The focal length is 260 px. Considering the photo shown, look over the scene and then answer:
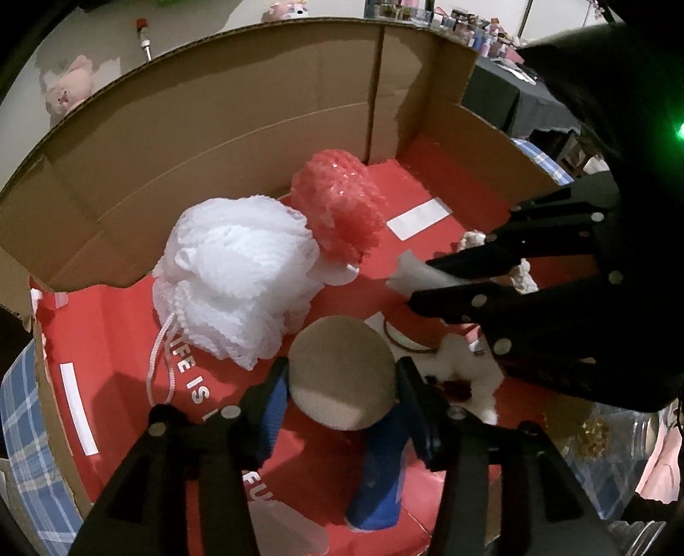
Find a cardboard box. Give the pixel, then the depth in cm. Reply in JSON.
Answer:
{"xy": [214, 128], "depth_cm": 11.4}

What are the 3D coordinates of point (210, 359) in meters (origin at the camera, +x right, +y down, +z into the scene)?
(-0.080, 0.038, 0.143)

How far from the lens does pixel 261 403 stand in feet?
0.28

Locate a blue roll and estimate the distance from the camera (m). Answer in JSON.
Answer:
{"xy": [381, 471], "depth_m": 0.108}

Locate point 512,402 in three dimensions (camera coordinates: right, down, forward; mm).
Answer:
(115, 71, 140)

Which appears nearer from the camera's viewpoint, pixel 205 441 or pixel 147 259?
pixel 205 441

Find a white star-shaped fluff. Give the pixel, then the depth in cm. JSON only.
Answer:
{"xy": [466, 377], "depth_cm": 13.6}

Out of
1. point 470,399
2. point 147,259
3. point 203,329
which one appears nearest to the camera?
point 203,329

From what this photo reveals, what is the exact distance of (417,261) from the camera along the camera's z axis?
0.14 m

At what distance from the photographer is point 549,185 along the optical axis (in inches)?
5.44

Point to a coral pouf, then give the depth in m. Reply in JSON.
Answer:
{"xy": [338, 205], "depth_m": 0.138}

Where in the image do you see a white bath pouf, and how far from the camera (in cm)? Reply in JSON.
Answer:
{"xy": [240, 274], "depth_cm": 9.9}

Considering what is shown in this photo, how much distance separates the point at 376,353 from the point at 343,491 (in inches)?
3.28

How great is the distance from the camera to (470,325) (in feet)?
0.54

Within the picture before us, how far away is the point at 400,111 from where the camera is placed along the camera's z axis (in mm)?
179

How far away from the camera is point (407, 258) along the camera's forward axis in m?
0.14

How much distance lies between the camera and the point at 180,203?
5.50 inches

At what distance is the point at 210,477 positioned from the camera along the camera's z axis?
0.05 metres

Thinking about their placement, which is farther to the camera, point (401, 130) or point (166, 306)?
point (401, 130)

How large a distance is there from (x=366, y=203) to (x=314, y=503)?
0.18 metres

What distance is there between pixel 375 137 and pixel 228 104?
0.422ft

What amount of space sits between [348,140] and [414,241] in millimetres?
97
